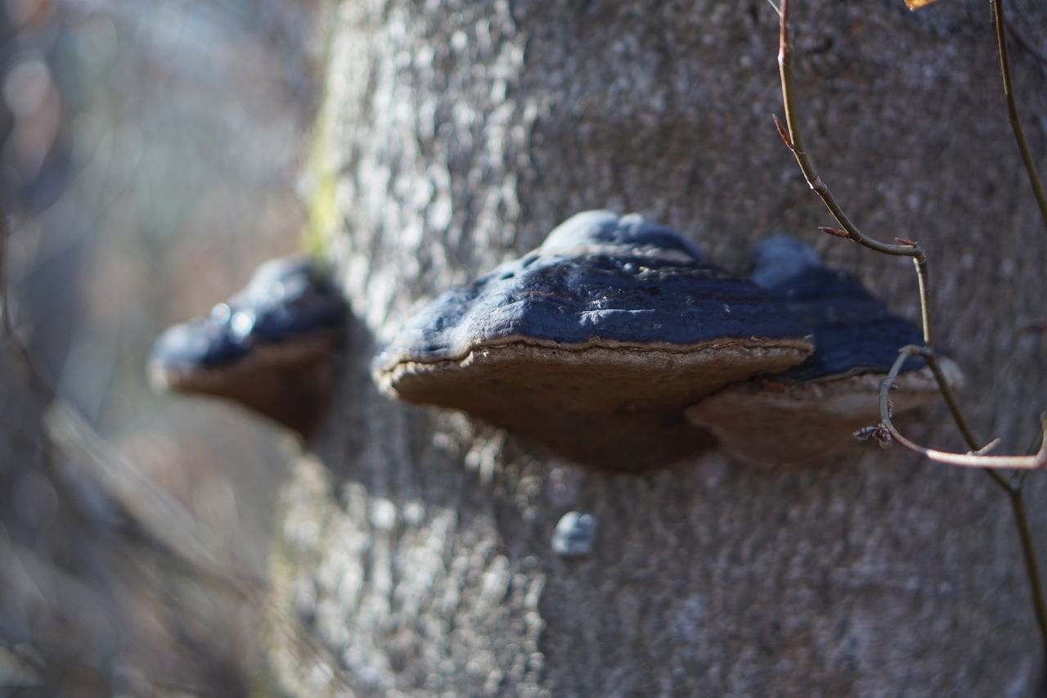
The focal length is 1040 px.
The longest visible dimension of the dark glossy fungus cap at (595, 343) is 0.160 meters.
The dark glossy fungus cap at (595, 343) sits 0.361 meters from the camera.
